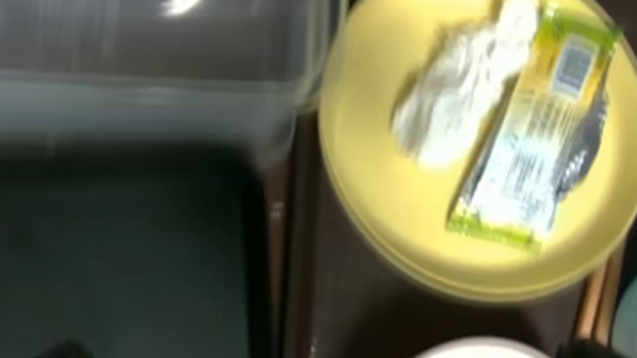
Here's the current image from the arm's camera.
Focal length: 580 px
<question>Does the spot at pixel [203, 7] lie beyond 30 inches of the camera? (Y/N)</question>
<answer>N</answer>
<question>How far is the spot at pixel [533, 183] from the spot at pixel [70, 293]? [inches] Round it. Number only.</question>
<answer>9</answer>
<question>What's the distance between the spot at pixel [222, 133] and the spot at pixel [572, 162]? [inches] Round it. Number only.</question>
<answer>7</answer>
